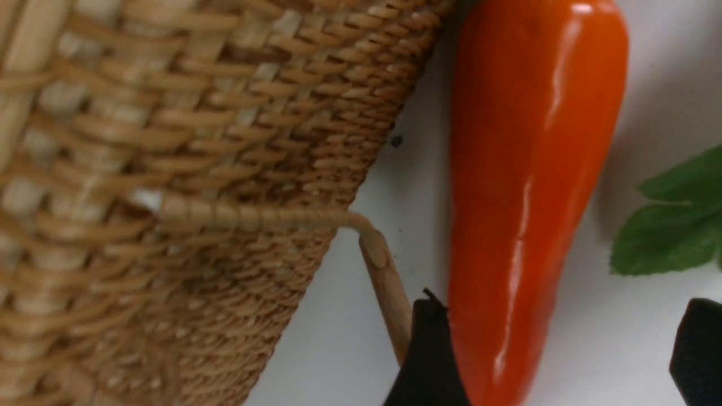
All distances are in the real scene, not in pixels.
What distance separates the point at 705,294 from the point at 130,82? 15.1 cm
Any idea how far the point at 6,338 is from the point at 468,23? 11.1 cm
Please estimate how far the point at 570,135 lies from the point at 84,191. 9.7 cm
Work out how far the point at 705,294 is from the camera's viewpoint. 14.1 cm
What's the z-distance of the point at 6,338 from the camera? 7.3 cm
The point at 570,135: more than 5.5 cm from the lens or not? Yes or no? Yes
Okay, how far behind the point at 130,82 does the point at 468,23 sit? 6.0 cm
